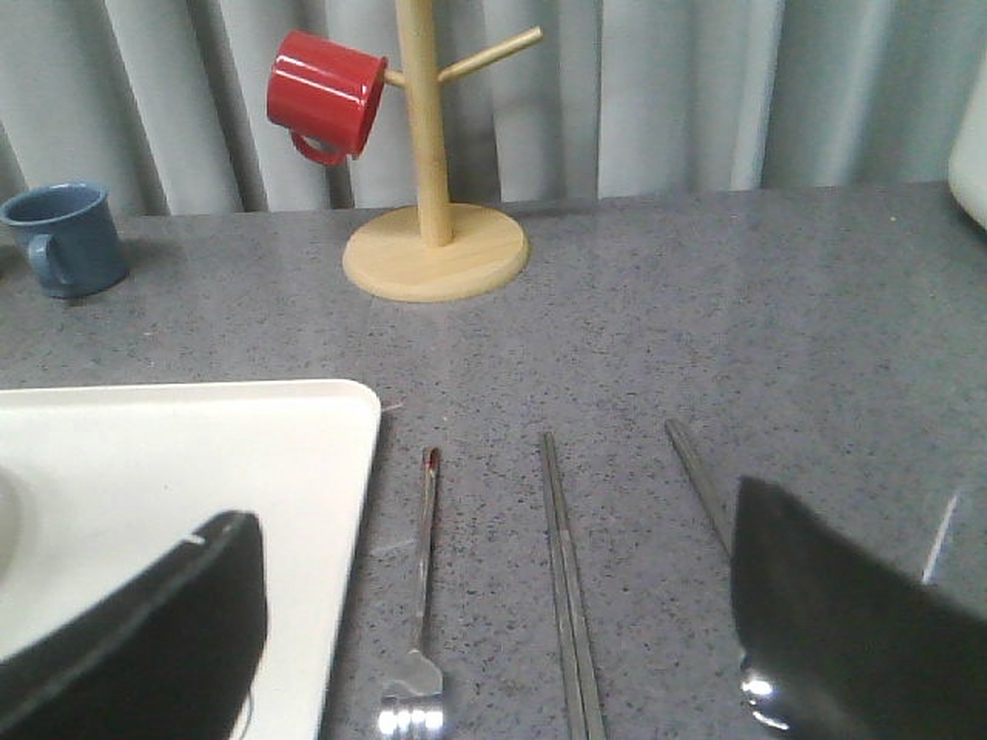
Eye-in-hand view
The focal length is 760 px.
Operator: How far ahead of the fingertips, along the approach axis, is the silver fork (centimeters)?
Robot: approx. 14 centimetres
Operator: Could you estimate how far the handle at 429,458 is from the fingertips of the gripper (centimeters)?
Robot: approx. 31 centimetres
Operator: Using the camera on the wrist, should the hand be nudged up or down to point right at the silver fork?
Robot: down
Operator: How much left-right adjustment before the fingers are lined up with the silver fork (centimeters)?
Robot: 3 centimetres left
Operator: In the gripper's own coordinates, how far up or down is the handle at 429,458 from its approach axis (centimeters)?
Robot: 13 centimetres down
